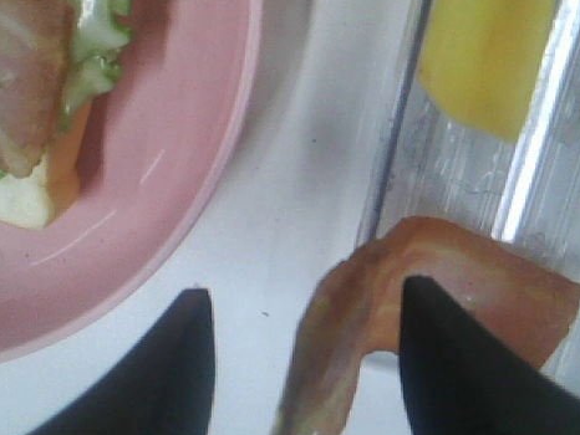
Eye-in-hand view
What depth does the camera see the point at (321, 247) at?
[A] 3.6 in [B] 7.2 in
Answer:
B
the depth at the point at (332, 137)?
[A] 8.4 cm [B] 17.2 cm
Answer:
B
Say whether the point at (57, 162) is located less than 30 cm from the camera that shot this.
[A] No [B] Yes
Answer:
B
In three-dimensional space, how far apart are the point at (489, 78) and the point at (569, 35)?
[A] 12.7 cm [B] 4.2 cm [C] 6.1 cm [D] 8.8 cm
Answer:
D
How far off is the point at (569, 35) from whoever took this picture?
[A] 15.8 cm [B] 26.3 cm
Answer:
A
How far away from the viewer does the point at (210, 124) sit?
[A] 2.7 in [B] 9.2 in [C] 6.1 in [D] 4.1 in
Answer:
C
